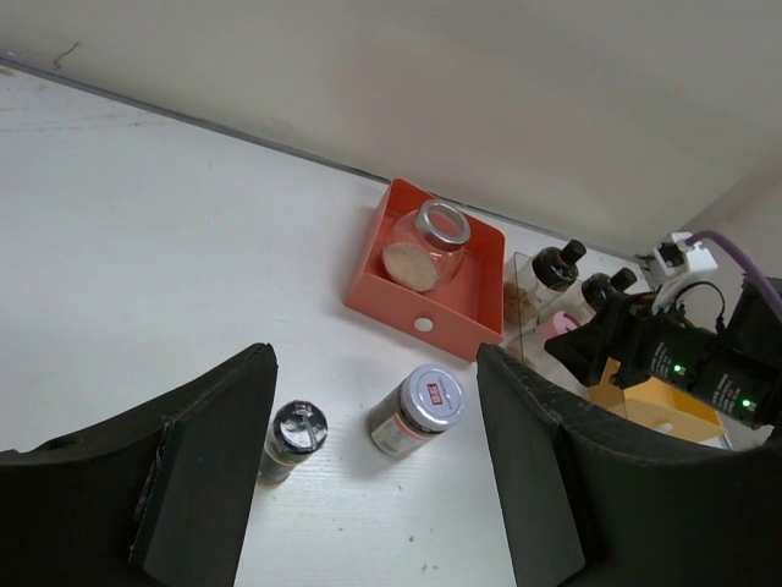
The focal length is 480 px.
Along the approach direction, how far must the gripper still advance to reach the shaker @ (295,438)?
=> 2.3 in
Where is the shaker @ (295,438) left-right relative to the gripper fingers, and how far?
=> left by 2.6 in
